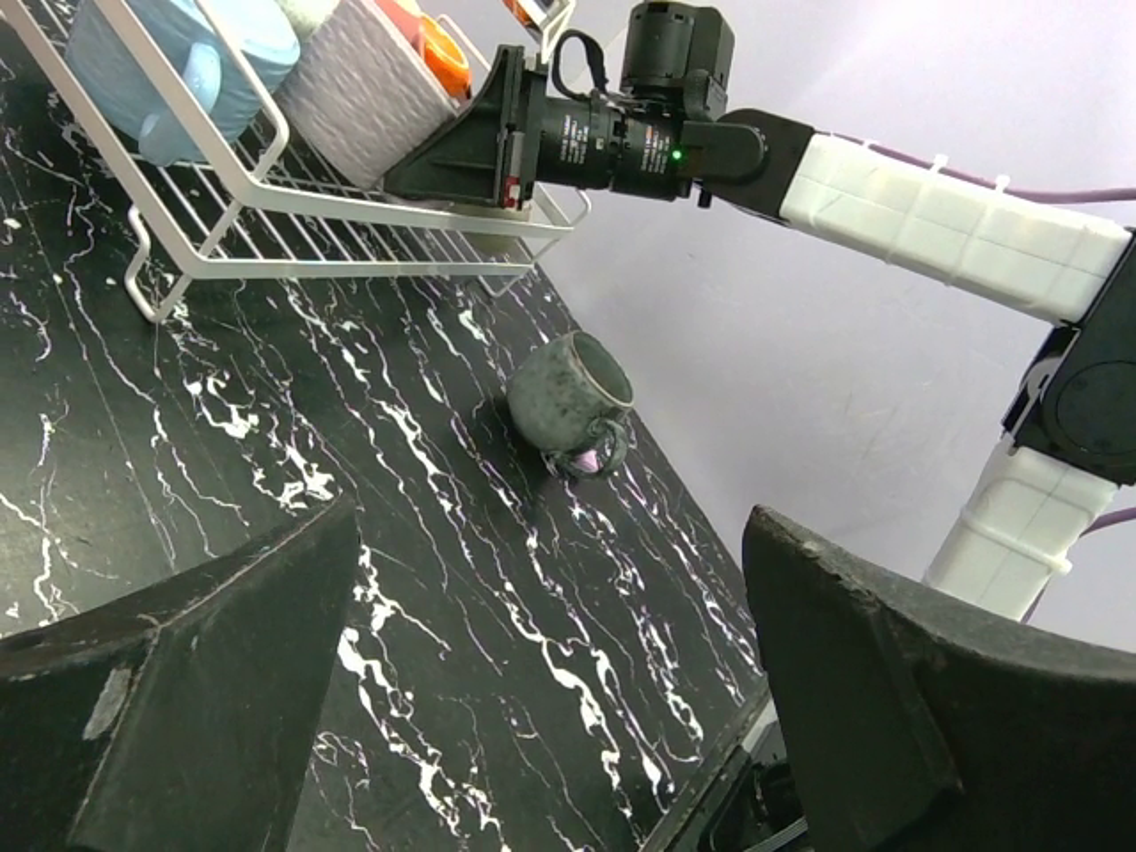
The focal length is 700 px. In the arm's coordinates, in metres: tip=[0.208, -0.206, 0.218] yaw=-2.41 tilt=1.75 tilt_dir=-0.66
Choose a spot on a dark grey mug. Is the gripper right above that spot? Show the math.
Dark grey mug: pixel (570, 394)
Spot straight below the gripper: (121, 835)
Offset right in the image: about 0.144 m
Offset up in the image: about 0.353 m
Image right, in the arm's axes = (cos(yaw), sin(yaw)) = (cos(-2.41), sin(-2.41)) = (-0.744, -0.668)
Image up, in the arm's axes = (-sin(yaw), cos(yaw)) = (0.668, -0.744)
Move = offset right * image right + offset up * image up = 0.144 * (-0.744, -0.668) + 0.353 * (0.668, -0.744) = (0.129, -0.359) m
Goal = tip + move = (0.208, -0.206) + (0.129, -0.359) = (0.337, -0.565) m
Length of the move = sqrt(0.129^2 + (-0.359)^2) = 0.381 m
Lined up (within 0.02 m)? 0.381 >= 0.02, so no
